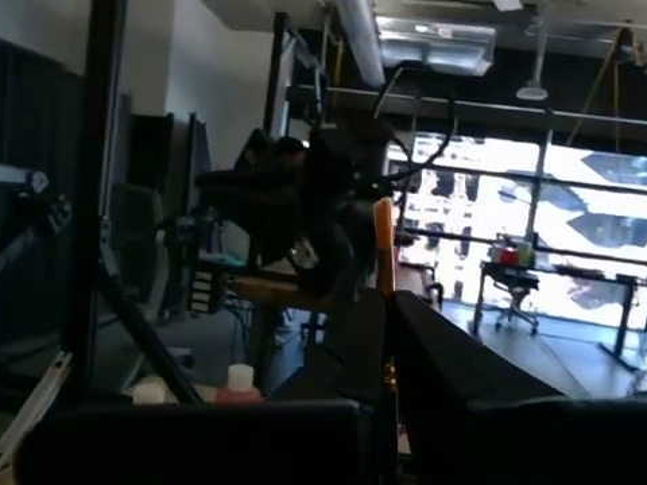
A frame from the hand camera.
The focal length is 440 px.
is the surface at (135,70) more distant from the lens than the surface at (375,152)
yes
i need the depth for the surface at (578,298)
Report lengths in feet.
Close to 13.3 feet.
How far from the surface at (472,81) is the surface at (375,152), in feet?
It comes to 13.8 feet.
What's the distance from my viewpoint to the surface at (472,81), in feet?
Its depth is about 13.5 feet.
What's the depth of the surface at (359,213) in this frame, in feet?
1.4 feet or so.
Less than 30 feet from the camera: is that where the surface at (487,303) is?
yes
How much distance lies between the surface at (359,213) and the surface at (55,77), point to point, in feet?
Best guess: 9.5 feet.
